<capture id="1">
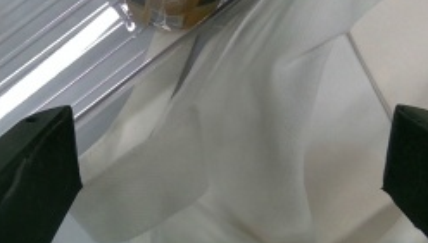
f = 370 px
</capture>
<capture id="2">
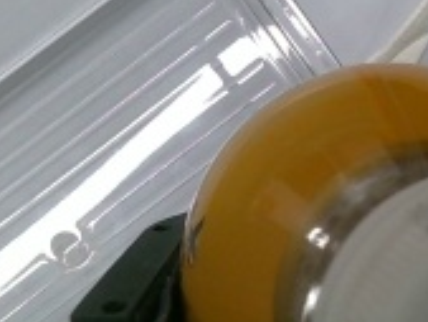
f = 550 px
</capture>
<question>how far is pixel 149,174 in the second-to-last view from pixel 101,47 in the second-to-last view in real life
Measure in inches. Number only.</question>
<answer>4.6</answer>
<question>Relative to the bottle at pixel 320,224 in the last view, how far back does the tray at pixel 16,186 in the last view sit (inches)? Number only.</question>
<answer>7.0</answer>
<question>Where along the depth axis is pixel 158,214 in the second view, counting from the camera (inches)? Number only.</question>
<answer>9.9</answer>
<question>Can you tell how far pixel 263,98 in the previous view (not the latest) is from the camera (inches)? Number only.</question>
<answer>6.2</answer>
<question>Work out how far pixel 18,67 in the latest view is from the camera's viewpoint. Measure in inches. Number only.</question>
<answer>10.1</answer>
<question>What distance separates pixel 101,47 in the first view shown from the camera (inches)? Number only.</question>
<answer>8.0</answer>
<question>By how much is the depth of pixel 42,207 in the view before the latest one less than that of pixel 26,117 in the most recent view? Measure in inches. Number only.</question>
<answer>7.0</answer>
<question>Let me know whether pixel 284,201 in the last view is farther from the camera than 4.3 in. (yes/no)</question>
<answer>No.</answer>
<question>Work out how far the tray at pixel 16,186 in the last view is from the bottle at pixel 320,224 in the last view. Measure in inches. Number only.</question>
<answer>8.0</answer>
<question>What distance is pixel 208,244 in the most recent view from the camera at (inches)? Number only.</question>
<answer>3.6</answer>
